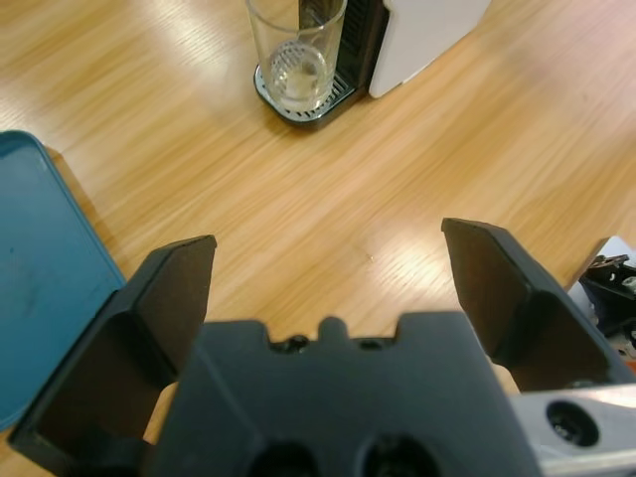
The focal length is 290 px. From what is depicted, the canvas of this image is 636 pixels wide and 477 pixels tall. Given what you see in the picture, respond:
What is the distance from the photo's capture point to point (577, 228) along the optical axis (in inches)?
12.12

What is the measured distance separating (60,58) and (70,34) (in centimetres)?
3.2

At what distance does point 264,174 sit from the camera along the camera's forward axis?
0.29m

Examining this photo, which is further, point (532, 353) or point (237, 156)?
point (237, 156)

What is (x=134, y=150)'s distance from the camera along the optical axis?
0.28m

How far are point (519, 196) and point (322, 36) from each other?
248mm

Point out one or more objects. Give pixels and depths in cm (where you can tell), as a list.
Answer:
- clear glass tumbler (296, 55)
- teal tray (40, 279): 25.2 cm

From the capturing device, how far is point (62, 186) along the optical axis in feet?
0.87

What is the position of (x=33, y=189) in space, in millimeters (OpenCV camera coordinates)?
(-268, -63, 266)

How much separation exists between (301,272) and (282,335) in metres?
0.06

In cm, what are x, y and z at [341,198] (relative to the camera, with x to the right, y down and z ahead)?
(1.7, -5.9, 29.2)

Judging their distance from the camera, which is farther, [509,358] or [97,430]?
[509,358]

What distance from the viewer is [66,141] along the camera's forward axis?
0.28 m

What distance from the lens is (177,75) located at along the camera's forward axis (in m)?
0.30

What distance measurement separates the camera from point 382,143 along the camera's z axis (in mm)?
308

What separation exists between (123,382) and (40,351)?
0.26m

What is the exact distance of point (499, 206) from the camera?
1.002 ft

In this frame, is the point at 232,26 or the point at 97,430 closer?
the point at 97,430
